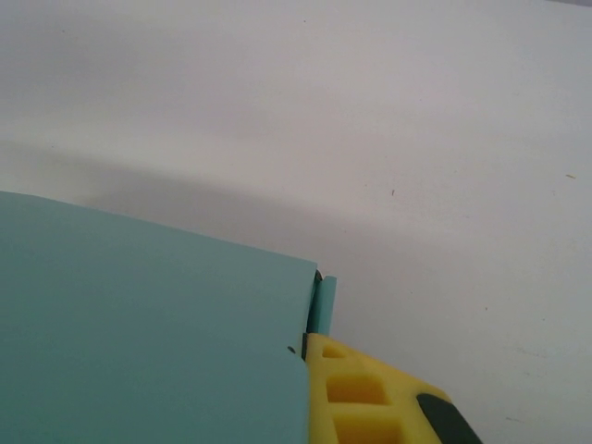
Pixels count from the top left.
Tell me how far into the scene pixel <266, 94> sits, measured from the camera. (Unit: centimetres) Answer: Estimated at 26.4 centimetres.
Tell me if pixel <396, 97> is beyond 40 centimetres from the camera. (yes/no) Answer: No
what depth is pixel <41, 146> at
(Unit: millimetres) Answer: Somewhere near 228 millimetres.
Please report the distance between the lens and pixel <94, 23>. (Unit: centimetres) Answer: Its depth is about 30.1 centimetres.
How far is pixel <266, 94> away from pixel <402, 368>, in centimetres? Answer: I'd say 20.1 centimetres.
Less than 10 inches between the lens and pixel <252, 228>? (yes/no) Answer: Yes
